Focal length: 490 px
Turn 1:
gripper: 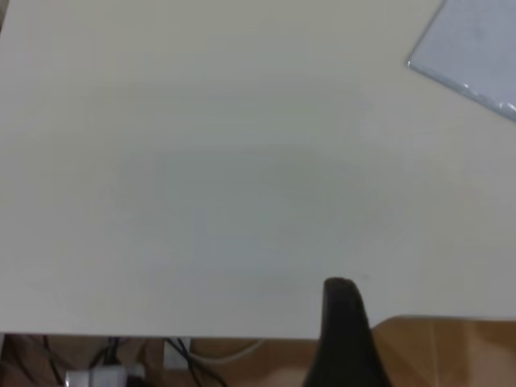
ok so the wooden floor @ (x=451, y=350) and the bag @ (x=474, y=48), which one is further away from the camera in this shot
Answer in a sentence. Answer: The wooden floor is the farther one.
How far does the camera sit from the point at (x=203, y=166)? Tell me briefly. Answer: About 51.5 cm.
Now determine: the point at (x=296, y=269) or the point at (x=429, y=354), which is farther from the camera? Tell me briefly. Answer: The point at (x=429, y=354).
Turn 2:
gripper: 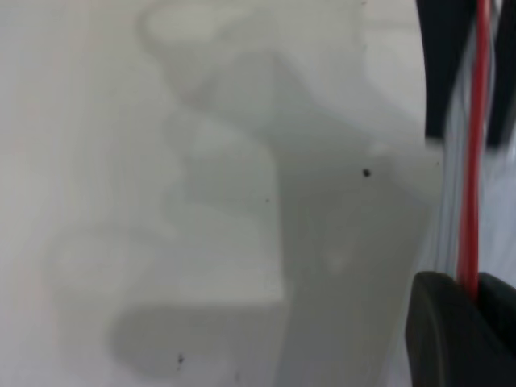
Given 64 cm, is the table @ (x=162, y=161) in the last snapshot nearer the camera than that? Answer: Yep.
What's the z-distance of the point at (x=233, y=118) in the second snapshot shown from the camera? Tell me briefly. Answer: Somewhere near 27.5 cm.
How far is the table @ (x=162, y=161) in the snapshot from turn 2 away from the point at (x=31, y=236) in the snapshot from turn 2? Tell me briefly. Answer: Somewhere around 7.4 cm.
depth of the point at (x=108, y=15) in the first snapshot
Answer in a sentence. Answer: The depth is 58.0 cm.
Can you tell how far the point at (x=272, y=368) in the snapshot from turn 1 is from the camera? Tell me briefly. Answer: Roughly 123.0 cm.
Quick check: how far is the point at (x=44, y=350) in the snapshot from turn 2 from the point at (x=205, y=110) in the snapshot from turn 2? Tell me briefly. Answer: Best guess: 14.6 cm.
